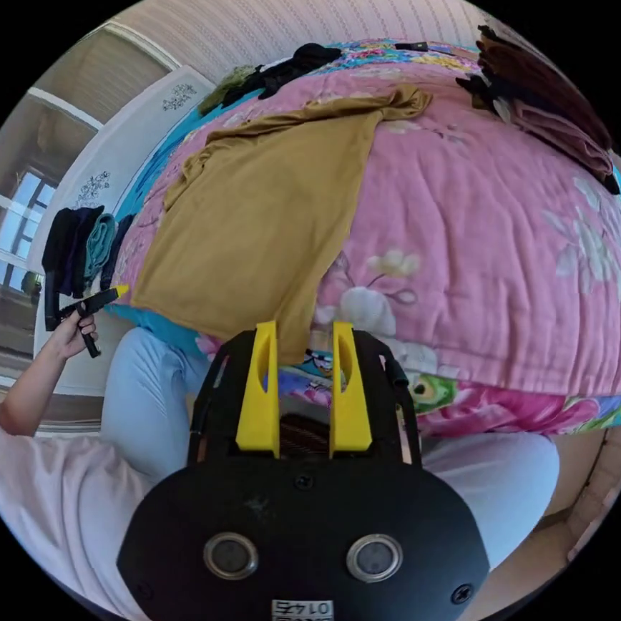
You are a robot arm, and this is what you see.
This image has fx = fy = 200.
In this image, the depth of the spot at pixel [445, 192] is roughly 0.148 meters.
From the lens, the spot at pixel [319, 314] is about 0.179 meters away.
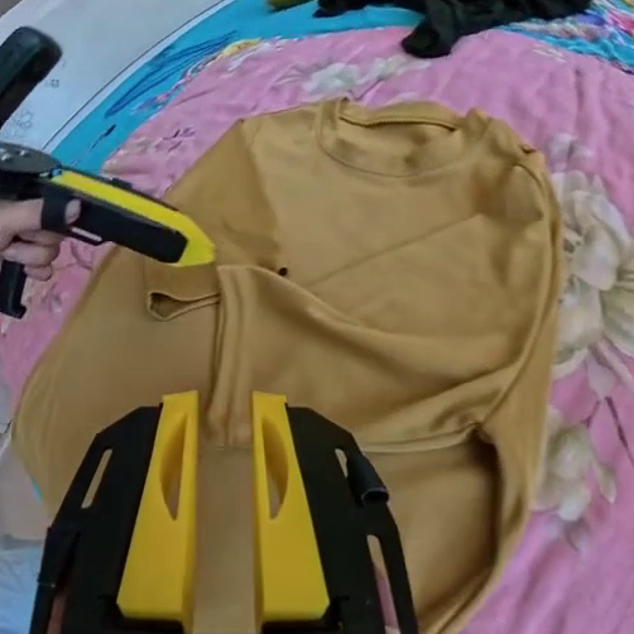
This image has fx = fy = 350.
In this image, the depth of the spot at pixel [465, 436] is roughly 0.170 meters.
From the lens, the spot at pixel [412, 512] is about 0.159 meters away.
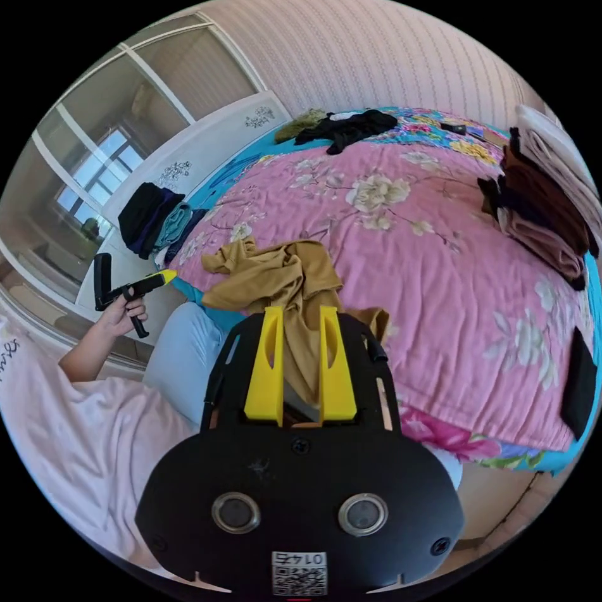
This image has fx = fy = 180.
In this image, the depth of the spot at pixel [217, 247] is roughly 0.525 meters.
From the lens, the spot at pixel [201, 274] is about 0.501 meters away.
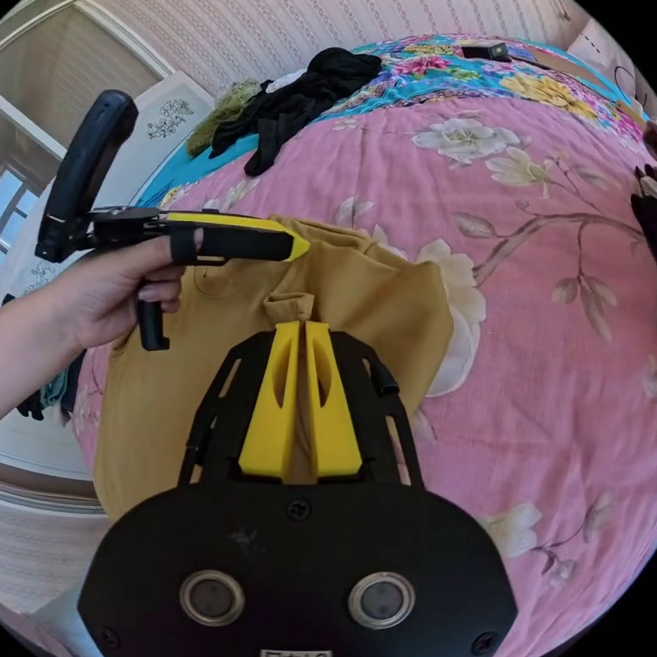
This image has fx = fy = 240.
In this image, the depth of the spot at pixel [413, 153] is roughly 0.211 meters.
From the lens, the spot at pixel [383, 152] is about 0.231 meters away.
